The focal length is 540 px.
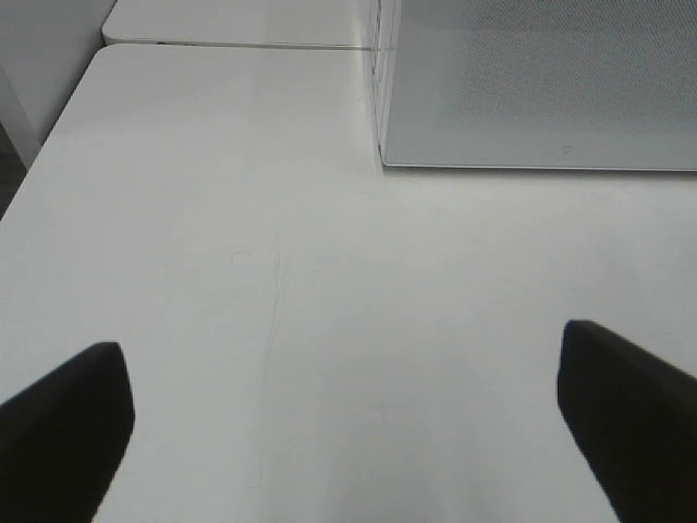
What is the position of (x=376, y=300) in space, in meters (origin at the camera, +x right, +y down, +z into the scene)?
(0.024, 0.051, 0.437)

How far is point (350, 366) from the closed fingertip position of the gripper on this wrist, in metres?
0.282

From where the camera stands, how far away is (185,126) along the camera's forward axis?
584mm

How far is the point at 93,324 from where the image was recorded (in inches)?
16.31

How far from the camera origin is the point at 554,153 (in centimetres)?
51.9

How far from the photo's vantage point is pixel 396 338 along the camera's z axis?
16.28 inches

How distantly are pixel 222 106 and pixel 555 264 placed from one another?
0.391 m

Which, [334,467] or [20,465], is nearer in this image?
[20,465]

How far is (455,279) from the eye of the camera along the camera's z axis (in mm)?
454

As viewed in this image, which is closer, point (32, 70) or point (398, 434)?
point (398, 434)

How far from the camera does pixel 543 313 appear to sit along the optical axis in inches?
17.04

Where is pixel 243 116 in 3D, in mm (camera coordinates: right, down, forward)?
(-115, -136, 600)

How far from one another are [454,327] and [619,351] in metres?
0.326

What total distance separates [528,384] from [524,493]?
0.252 ft

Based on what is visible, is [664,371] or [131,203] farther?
[131,203]

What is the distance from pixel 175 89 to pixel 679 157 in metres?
0.539

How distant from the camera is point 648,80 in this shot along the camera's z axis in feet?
1.512

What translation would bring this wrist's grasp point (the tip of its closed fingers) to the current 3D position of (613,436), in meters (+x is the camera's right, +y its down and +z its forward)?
(0.050, 0.006, -0.019)

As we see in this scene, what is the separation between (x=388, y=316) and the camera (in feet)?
1.401

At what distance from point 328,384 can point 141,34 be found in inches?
21.83

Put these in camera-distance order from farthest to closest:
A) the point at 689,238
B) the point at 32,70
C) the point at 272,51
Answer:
the point at 272,51
the point at 32,70
the point at 689,238

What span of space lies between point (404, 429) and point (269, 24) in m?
0.584

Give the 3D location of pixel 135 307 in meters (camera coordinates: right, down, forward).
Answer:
(-0.166, 0.055, 0.425)

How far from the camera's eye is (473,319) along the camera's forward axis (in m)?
0.427

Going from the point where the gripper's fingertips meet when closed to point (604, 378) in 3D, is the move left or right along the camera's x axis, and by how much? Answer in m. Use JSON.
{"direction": "right", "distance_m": 0.049}

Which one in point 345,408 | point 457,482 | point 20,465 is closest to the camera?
point 20,465

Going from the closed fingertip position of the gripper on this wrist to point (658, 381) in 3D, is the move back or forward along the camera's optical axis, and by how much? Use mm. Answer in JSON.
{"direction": "back", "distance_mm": 31}
